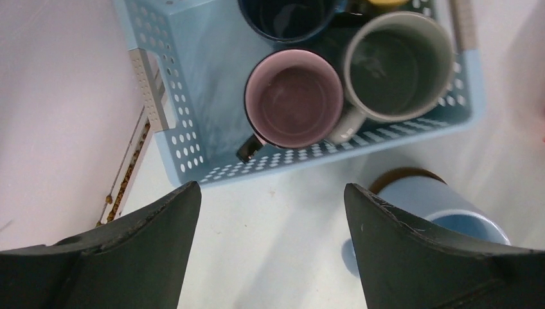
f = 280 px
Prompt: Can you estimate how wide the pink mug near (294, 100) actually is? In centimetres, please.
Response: 8.5 centimetres

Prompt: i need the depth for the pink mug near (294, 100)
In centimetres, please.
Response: 32.2 centimetres

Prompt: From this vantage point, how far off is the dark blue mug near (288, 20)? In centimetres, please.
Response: 31.2 centimetres

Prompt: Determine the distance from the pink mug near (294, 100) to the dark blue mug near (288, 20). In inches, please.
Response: 3.5 inches

